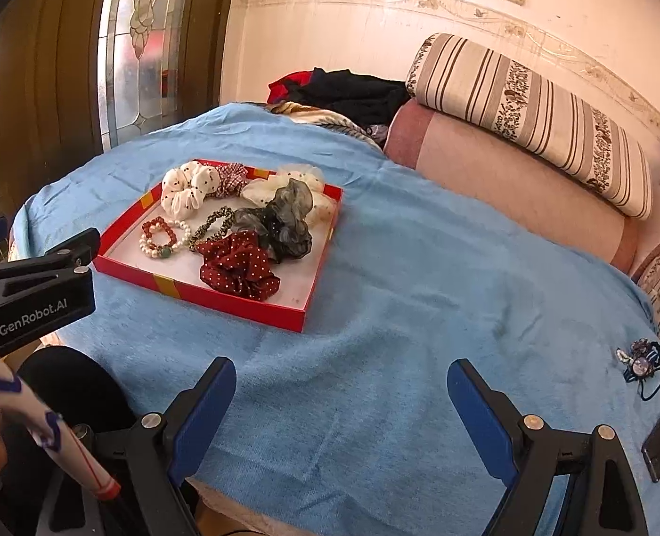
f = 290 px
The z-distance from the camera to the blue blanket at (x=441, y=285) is 0.351 m.
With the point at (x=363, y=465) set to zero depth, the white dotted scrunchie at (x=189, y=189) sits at 0.163 m.
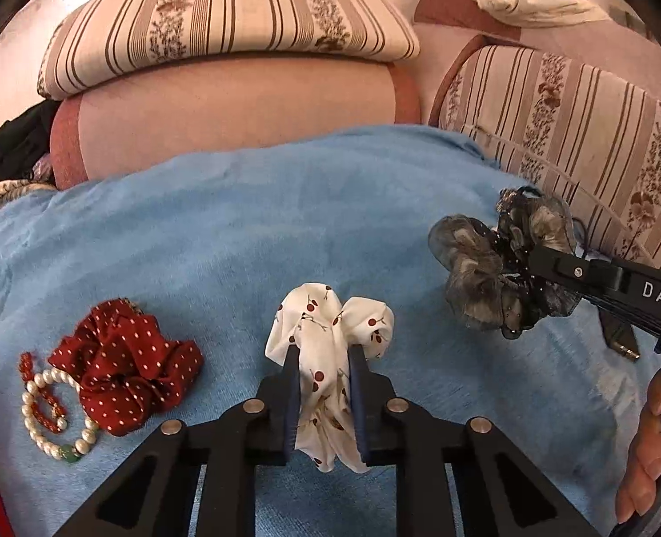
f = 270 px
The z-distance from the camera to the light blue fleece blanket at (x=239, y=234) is 0.219 m.
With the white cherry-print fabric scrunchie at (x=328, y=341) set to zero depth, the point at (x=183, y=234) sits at 0.110 m.
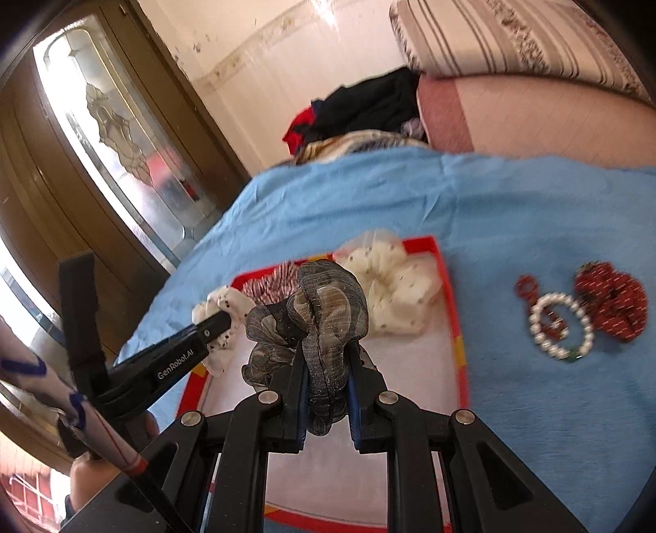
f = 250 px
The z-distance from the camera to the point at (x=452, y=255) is 0.248 m.
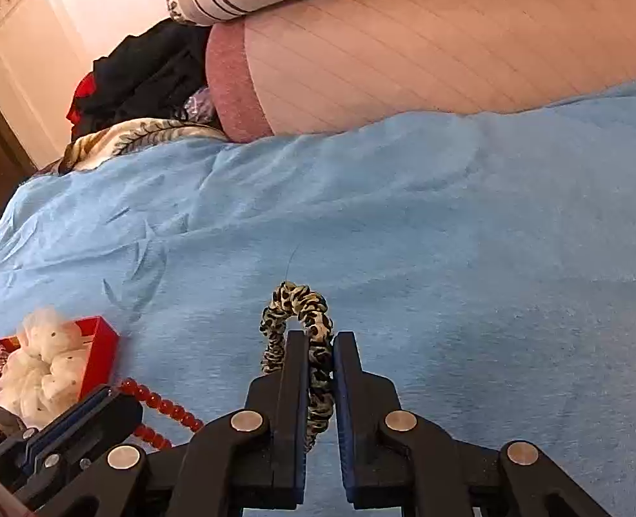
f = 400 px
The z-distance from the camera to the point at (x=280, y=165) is 0.449 m.
